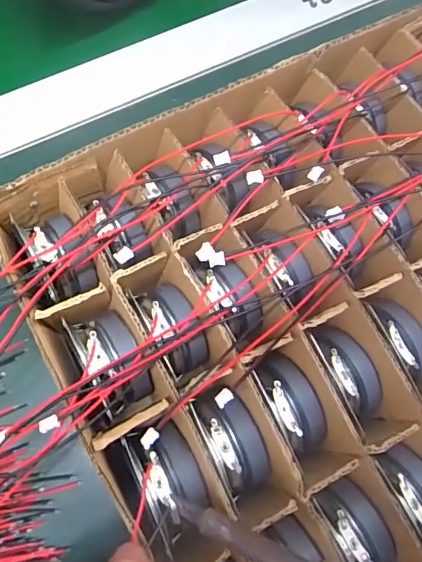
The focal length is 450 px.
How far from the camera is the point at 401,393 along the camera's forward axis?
0.20 m

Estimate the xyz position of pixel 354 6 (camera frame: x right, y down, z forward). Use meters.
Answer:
(0.102, -0.198, 0.308)

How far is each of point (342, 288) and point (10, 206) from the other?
15.5 centimetres

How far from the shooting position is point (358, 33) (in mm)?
230

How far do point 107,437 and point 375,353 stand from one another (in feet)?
0.39

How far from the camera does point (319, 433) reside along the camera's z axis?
0.21 m

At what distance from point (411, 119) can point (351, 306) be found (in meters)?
0.11

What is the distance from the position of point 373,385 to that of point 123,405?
11.0cm

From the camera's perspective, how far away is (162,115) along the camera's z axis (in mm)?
212

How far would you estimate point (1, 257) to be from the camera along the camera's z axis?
0.19m

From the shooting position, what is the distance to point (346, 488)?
0.665 ft

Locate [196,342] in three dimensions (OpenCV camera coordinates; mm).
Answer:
(-7, 26, 209)

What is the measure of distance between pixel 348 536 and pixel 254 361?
0.240 ft

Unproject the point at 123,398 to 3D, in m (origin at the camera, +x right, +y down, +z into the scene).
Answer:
(-0.039, 0.050, 0.206)

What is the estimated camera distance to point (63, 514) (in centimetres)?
22.6

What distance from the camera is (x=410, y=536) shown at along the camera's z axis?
18.7 centimetres

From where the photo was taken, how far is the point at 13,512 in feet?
0.72
